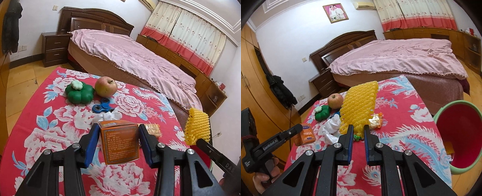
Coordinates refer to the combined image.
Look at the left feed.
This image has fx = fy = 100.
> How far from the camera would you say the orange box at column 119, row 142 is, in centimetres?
Estimated at 10.3 centimetres.
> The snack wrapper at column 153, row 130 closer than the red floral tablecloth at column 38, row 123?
No
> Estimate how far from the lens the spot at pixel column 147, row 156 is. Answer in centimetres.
It's about 7.3 centimetres away.
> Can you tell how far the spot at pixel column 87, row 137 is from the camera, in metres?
About 0.086 metres from the camera.
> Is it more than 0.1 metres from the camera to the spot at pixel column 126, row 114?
Yes
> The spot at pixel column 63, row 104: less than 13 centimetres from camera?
No
